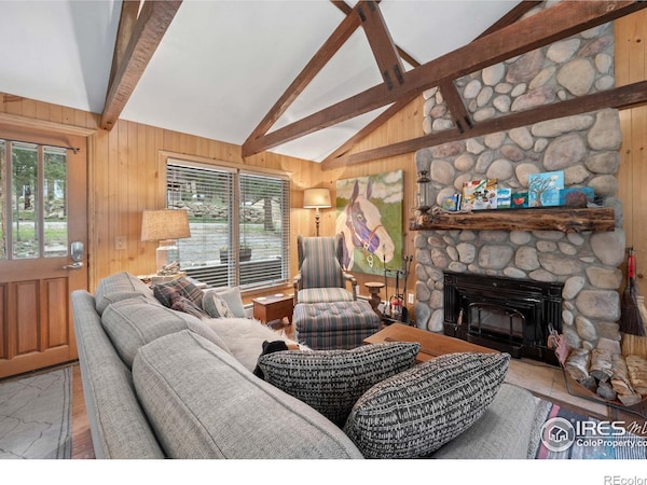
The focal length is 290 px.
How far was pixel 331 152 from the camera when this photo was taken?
439 cm

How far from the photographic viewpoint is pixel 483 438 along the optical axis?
736 mm

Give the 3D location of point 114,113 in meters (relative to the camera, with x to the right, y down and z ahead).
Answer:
(-1.79, -1.11, 2.49)

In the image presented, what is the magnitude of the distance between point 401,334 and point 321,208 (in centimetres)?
283

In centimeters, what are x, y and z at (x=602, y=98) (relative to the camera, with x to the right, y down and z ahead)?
(223, -115, 226)

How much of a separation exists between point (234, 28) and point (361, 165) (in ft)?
7.56

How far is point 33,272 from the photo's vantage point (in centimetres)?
247

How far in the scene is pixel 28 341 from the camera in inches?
97.2

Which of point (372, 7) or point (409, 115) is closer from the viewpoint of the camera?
point (372, 7)

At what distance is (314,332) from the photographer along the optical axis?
2.42 m

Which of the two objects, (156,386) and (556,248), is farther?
(556,248)

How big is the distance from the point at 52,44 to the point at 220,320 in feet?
7.62

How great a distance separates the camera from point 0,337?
7.72 feet

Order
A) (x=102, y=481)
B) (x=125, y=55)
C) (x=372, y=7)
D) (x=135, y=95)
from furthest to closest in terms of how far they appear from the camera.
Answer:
1. (x=135, y=95)
2. (x=372, y=7)
3. (x=125, y=55)
4. (x=102, y=481)

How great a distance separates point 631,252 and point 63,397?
4.40 m

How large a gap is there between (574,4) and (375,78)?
5.83 feet

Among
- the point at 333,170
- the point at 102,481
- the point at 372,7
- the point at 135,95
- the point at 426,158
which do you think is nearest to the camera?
the point at 102,481

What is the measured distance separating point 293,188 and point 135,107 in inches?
84.1

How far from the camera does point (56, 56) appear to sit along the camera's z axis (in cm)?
217

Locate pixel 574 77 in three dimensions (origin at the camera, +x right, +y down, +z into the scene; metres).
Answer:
(2.12, -1.40, 2.39)

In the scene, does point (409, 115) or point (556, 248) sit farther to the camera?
point (409, 115)

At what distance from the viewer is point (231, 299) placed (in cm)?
246

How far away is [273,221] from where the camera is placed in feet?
13.7
